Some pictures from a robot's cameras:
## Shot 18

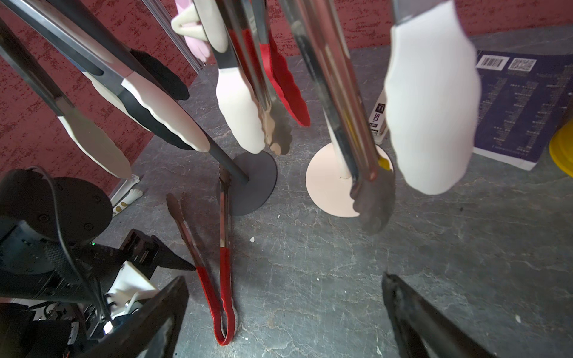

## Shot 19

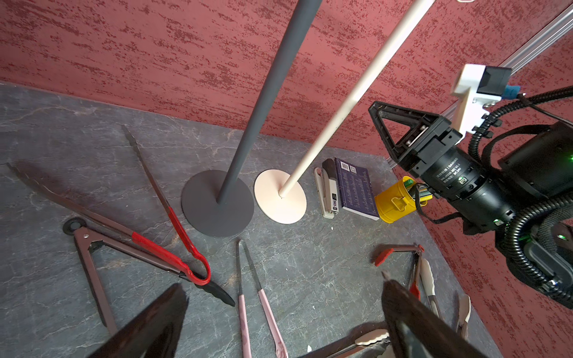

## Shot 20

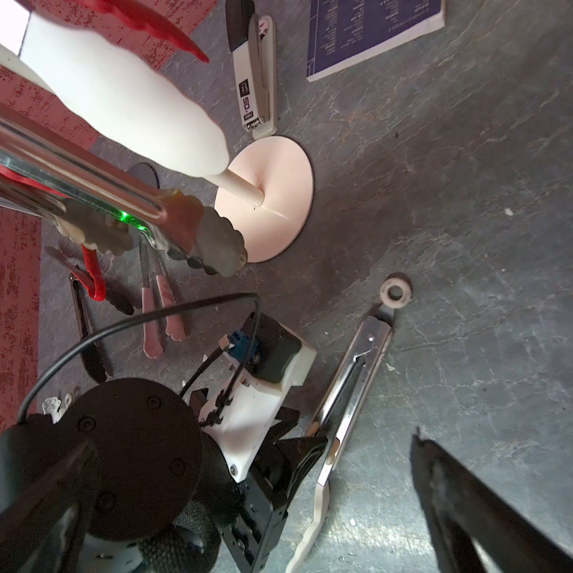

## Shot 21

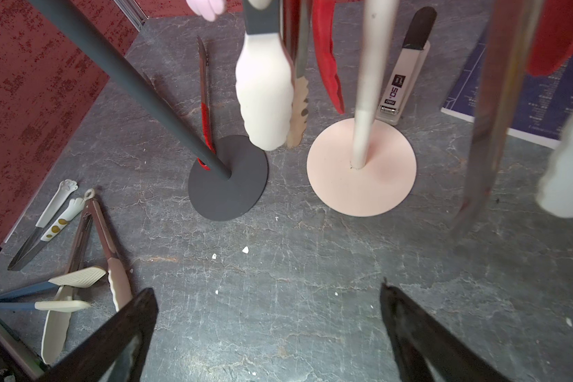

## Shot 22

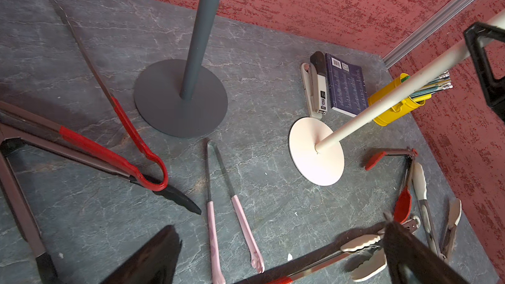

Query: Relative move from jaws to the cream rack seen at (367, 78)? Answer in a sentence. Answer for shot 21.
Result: The fingertips will meet the cream rack seen at (367, 78) after a gripper-frame move of 7.4 cm to the right, 6.9 cm up and 12.3 cm forward.
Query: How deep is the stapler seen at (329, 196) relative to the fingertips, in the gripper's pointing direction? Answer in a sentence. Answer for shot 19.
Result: Projected onto the approach axis, the distance from the fingertips to the stapler seen at (329, 196) comes to 37.8 cm.
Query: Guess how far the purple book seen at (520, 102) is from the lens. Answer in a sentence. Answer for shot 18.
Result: The estimated depth of the purple book seen at (520, 102) from the camera is 28.3 cm.
